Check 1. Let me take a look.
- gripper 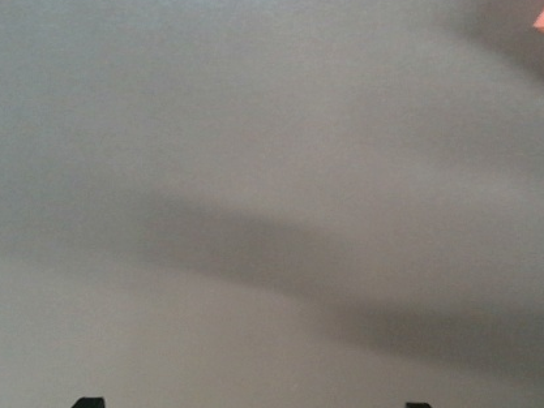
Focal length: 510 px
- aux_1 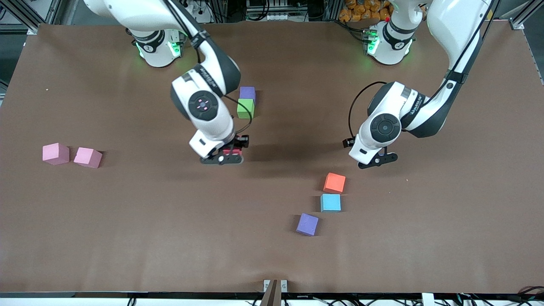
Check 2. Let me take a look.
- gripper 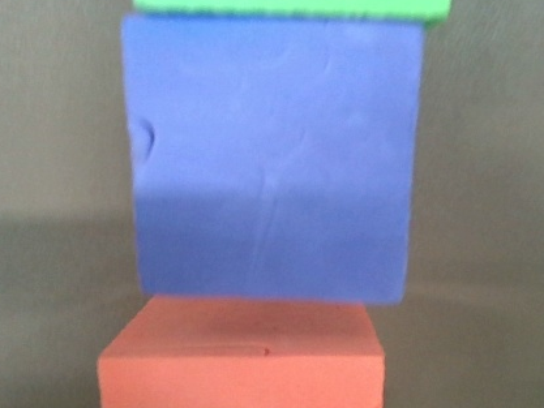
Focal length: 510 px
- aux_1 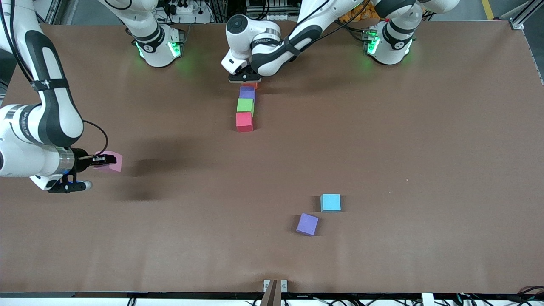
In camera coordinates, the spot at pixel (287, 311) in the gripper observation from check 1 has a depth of 0.255 m.
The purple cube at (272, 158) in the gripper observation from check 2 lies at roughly 0.105 m from the camera.
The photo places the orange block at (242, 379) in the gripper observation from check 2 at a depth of 0.104 m.
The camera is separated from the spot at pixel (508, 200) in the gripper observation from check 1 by 0.211 m.
